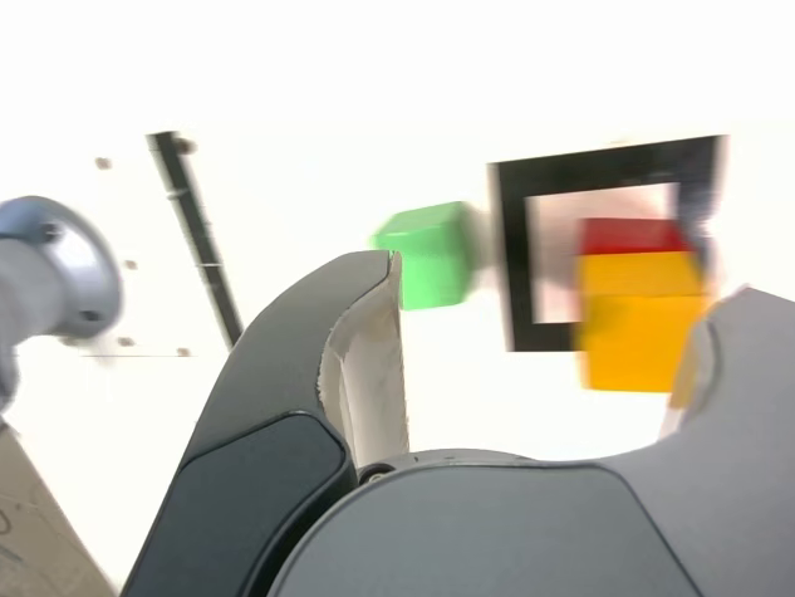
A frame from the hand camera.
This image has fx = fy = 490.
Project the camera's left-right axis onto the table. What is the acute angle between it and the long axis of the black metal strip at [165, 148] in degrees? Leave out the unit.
79
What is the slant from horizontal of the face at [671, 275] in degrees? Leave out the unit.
88
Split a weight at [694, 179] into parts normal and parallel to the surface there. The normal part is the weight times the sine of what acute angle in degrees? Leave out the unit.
89
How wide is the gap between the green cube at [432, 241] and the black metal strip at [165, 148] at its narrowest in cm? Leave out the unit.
13
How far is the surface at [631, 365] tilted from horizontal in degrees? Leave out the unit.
1
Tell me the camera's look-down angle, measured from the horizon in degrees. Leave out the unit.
59
